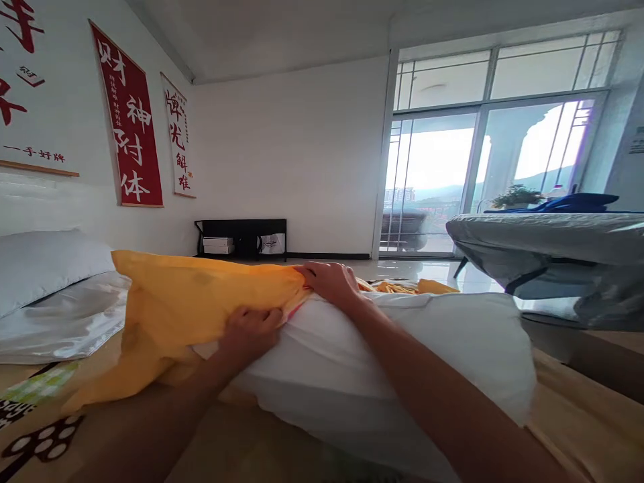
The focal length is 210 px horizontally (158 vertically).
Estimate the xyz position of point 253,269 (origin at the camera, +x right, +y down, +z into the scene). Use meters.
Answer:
(-0.131, 0.072, 0.388)

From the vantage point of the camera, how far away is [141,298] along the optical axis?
308 mm

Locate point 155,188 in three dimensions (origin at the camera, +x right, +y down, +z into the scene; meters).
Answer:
(-1.489, -0.662, 1.535)

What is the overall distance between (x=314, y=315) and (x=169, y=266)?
28.9cm

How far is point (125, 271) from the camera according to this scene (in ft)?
1.003

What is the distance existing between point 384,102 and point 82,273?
3.288 m

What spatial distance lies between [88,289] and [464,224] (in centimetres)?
206.5

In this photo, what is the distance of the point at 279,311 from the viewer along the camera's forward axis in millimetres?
332

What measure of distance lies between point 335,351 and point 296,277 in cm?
15.5

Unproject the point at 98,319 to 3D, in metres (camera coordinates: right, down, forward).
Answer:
(-0.667, 0.328, 0.454)

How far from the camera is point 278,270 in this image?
1.318ft

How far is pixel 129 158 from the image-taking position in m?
1.206

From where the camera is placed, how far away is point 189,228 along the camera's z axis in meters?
2.108

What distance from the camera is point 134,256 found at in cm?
30.9

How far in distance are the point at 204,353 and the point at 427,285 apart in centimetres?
76.0

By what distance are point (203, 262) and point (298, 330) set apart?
0.232 m

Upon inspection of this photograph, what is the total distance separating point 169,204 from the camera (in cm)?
171.8

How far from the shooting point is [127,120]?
115.8 centimetres
